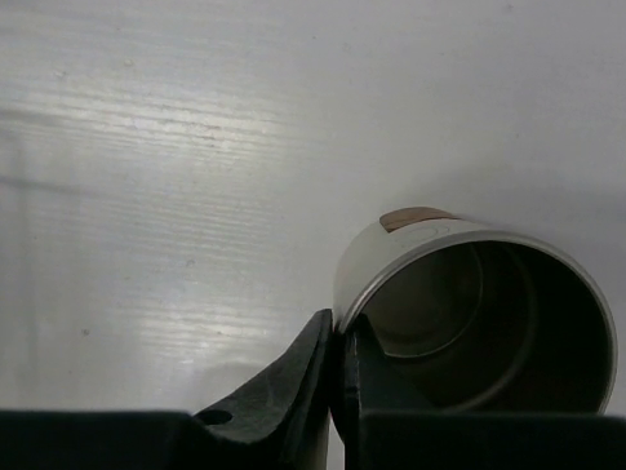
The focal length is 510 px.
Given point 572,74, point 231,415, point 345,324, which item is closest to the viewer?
point 231,415

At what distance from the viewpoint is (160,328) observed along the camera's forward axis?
255 mm

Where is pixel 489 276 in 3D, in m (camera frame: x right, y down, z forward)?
(0.072, 0.017, 0.202)

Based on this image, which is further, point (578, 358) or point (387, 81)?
point (387, 81)

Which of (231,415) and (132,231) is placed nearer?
(231,415)

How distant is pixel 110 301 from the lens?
25.5 cm

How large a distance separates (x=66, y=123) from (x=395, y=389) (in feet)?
0.718

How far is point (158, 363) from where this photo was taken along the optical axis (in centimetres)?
25.7

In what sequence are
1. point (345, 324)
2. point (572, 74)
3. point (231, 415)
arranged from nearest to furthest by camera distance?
point (231, 415), point (345, 324), point (572, 74)

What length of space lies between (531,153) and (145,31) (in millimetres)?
186

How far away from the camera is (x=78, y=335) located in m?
0.258

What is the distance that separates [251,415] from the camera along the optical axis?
76mm

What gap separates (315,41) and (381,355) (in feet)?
0.563

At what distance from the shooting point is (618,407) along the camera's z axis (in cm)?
24.4

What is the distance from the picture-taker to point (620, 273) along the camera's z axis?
23.6cm

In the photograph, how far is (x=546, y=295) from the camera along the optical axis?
0.546ft

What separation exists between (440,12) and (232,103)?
10.3 centimetres

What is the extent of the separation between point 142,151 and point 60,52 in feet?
0.184

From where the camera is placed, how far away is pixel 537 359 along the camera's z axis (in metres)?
0.163

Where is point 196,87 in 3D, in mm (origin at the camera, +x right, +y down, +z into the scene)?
(-53, -67, 240)

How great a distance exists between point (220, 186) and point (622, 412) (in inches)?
9.22

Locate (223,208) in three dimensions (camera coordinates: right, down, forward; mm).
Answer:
(-42, -12, 246)
